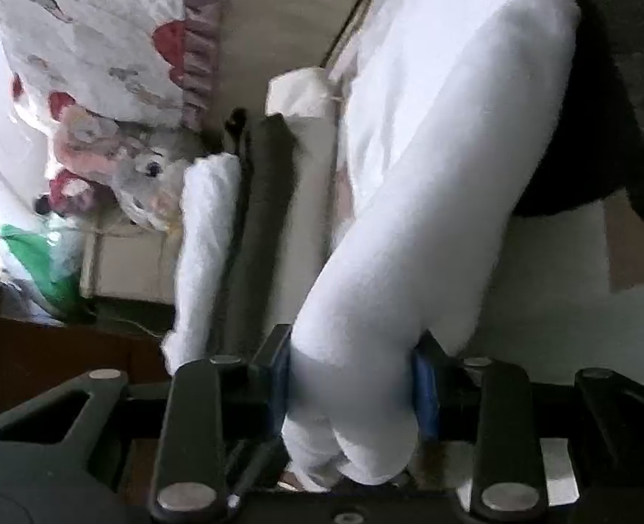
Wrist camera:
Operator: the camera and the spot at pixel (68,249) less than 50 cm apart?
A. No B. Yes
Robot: A
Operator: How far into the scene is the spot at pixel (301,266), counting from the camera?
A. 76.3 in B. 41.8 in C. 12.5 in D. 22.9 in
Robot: D
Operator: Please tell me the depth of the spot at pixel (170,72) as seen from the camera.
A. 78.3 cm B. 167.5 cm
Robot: A
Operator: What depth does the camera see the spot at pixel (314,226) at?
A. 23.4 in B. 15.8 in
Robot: A
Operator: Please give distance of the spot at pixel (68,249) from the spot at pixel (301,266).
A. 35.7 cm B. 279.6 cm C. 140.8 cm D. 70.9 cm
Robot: D
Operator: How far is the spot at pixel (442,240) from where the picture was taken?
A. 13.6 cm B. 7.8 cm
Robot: A
